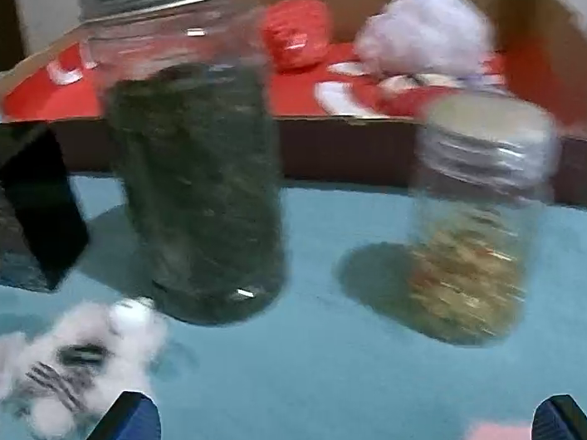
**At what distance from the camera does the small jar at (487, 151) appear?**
Roughly 13 centimeters

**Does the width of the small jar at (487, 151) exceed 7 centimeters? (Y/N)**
N

